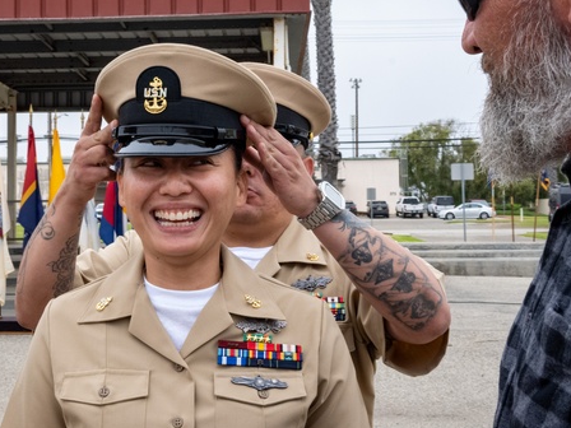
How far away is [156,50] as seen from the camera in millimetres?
2116

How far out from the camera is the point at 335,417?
205 cm

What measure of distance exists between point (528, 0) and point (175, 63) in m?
1.01

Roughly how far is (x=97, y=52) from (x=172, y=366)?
13749 mm

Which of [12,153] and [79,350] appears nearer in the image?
[79,350]

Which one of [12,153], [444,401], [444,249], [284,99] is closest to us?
[284,99]

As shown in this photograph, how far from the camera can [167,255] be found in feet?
6.58

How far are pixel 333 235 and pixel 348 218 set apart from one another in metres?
0.11

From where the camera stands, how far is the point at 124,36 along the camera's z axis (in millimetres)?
13332

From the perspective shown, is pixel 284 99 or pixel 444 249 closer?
pixel 284 99

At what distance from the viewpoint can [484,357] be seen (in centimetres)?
902

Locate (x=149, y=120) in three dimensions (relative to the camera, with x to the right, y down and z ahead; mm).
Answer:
(-350, -241, 2063)

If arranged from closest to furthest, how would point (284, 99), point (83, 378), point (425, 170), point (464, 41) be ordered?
point (464, 41) < point (83, 378) < point (284, 99) < point (425, 170)

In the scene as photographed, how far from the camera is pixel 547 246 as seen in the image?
151cm

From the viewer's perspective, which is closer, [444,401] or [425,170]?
[444,401]

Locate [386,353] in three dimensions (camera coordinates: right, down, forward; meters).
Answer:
(0.31, 0.43, 2.62)

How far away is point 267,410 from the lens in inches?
76.8

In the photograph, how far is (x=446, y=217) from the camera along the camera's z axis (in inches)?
2108

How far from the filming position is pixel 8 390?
7.25 m

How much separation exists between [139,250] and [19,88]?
17802 mm

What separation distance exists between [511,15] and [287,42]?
33.1 feet

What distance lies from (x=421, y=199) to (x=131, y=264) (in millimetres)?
69843

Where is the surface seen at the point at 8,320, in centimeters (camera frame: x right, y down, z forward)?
(-376, 144, 1087)
